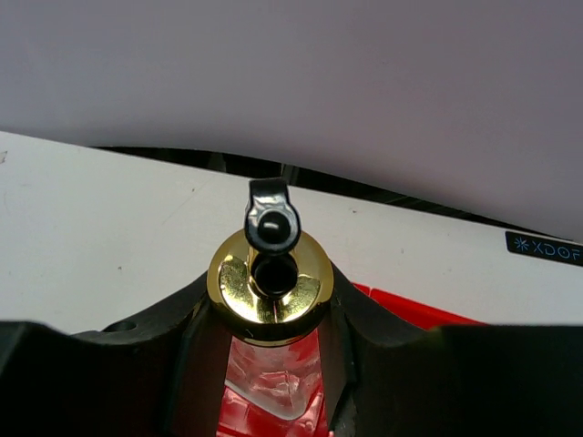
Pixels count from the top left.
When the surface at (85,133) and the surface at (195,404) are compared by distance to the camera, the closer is the surface at (195,404).
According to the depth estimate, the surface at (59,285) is 40.9 centimeters from the camera.
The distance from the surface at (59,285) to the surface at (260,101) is 32.2 centimeters.
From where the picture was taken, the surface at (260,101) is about 44.0 centimeters away.
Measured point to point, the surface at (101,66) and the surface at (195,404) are 46.7 centimeters apart.
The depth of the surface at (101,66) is 43.1 centimeters.
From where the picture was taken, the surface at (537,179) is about 42.7 centimeters away.
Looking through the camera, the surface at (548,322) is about 42.0 centimeters away.
